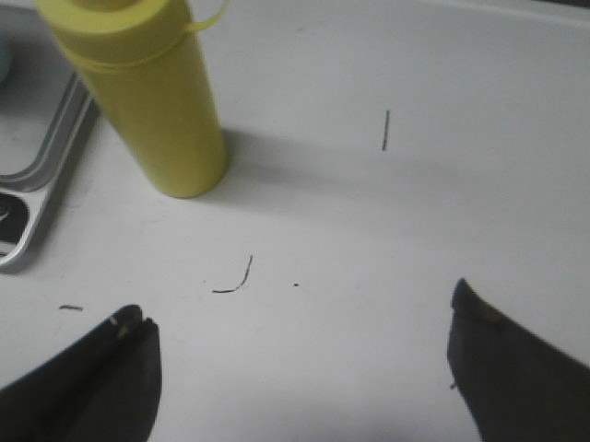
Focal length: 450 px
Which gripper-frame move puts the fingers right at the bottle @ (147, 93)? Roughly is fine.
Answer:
left: 7 centimeters; up: 5 centimeters; forward: 13 centimeters
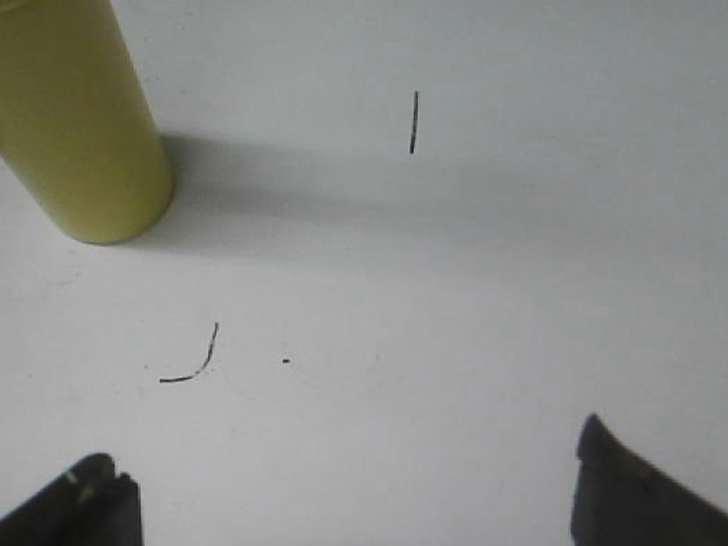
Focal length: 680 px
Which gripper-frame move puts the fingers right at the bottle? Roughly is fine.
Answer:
left: 10 centimeters; up: 5 centimeters; forward: 15 centimeters
